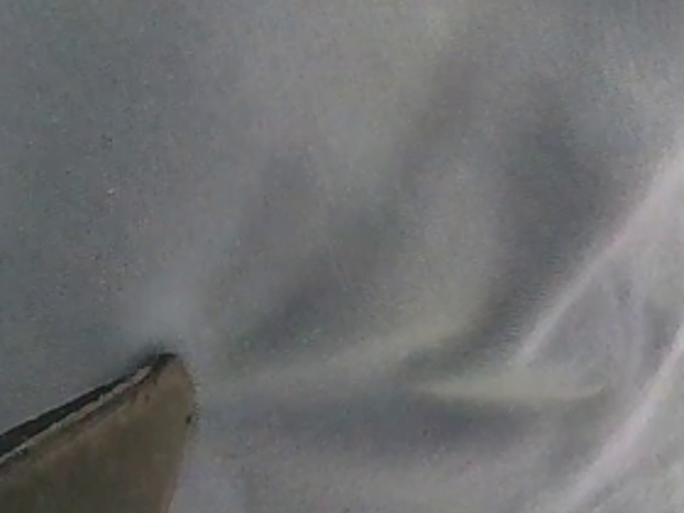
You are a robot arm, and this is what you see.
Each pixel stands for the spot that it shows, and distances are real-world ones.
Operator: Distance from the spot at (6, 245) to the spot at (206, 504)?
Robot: 5.6 cm
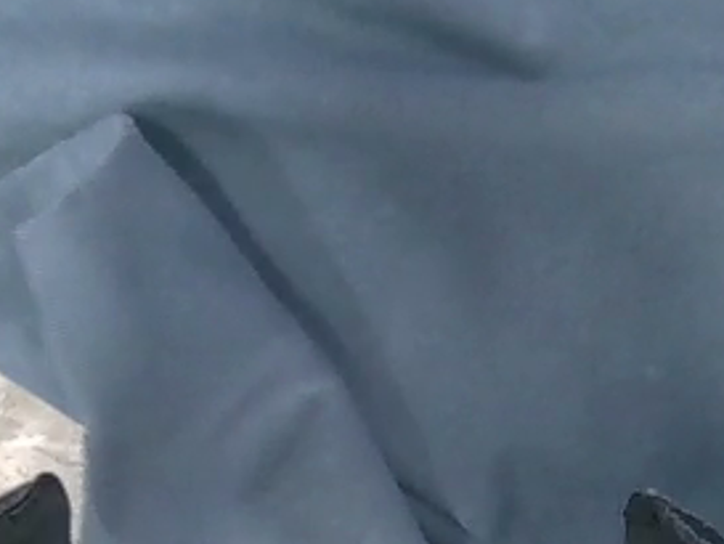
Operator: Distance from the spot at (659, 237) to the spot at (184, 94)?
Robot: 9.1 cm
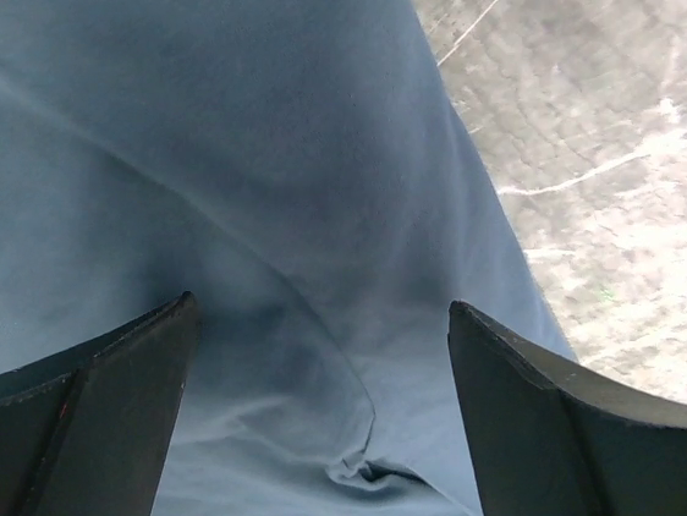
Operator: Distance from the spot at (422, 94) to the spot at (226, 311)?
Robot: 9.2 cm
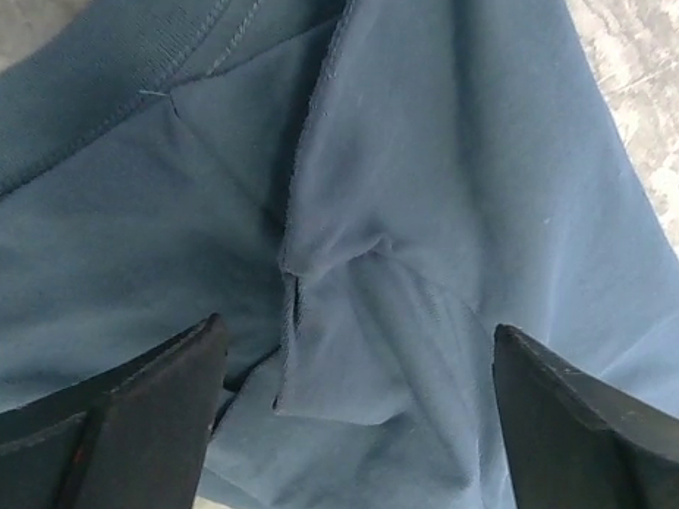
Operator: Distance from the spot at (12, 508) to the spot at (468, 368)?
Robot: 18.2 cm
